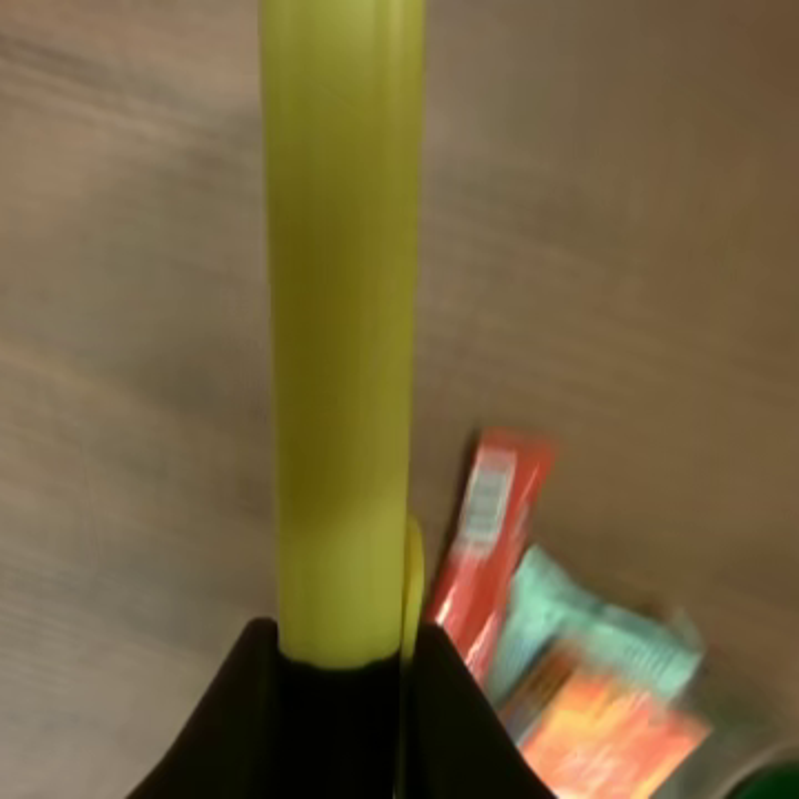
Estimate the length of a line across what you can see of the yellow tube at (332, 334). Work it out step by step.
Real span ≈ 1.2 cm
Edges: (274, 334), (411, 334)
Span in pixels = 411 − 274 = 137 px
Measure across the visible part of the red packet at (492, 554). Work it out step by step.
Real span ≈ 2.4 cm
Edges: (454, 543), (516, 562)
Span in pixels = √((516 − 454)² + (562 − 543)²) = 65 px
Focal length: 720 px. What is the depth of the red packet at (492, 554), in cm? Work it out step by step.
Depth = focal length × real span ÷ span in pixels = 720 × 2.4 ÷ 65 = 26.6 cm
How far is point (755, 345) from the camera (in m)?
0.277
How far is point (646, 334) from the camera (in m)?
0.268
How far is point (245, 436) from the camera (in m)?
0.251
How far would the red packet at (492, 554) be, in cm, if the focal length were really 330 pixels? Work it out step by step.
Depth = focal length × real span ÷ span in pixels = 330 × 2.4 ÷ 65 = 12.2 cm
